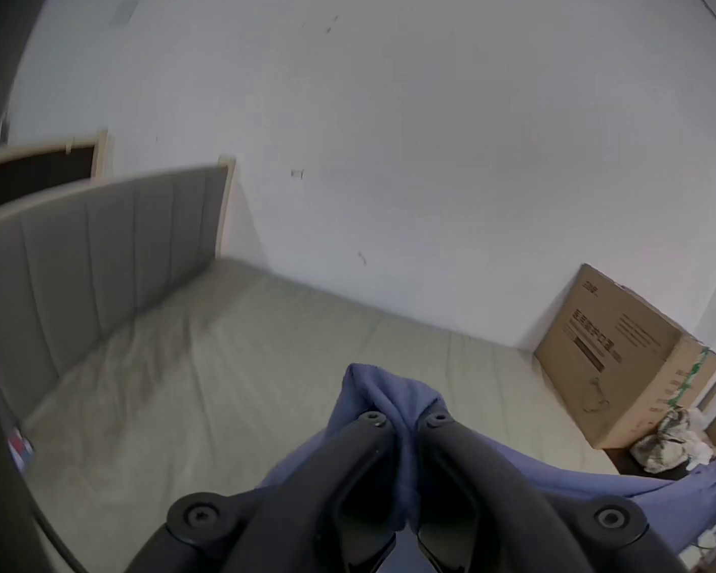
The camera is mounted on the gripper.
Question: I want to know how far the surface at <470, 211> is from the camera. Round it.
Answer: ~38 inches.

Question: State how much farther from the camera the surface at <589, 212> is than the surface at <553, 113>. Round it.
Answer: ~5 inches.

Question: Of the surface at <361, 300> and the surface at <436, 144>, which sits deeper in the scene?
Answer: The surface at <361, 300>.

